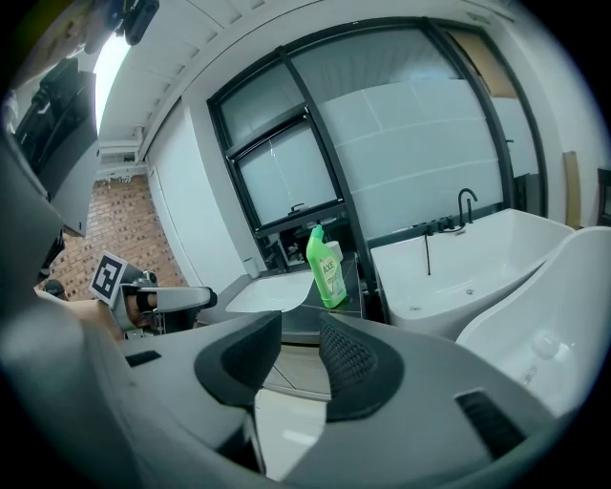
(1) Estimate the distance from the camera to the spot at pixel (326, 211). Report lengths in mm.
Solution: The distance between the lens and the spot at pixel (326, 211) is 1118 mm.
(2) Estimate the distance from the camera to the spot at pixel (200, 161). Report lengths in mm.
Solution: The distance between the lens and the spot at pixel (200, 161) is 978 mm.
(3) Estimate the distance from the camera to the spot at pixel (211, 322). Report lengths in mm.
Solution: The distance between the lens and the spot at pixel (211, 322) is 518 mm.
